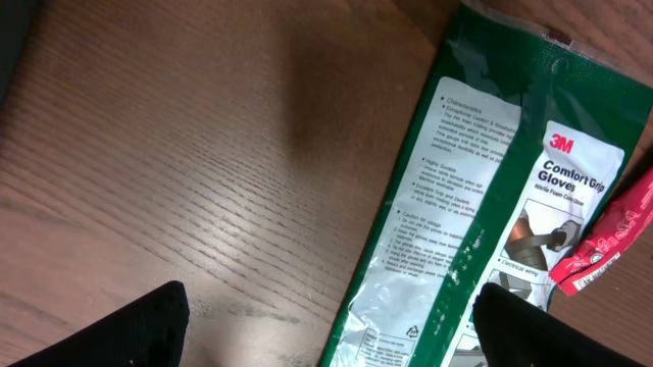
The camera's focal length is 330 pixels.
### How far does the hand have to reach forward to get level with the red crinkled plastic snack packet?
4.0 inches forward.

### Give the horizontal offset in the image from the fingertips to the red crinkled plastic snack packet.
Estimate: 7.2 inches right.

